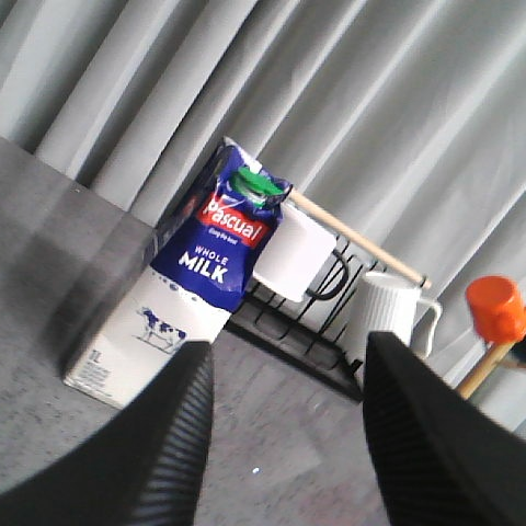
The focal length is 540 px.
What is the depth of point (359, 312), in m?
0.657
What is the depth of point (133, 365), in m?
0.373
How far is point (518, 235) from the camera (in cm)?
90.2
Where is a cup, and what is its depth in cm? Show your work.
Pixel: (501, 317)
Endpoints: (488, 276), (508, 342)
Span in pixels = √((508 − 488)² + (342 − 276)²) = 69 px
Real span ≈ 9.4 cm
Distance from the camera = focal length × real span ÷ span in pixels = 540 × 9.4 ÷ 69 = 73.6 cm
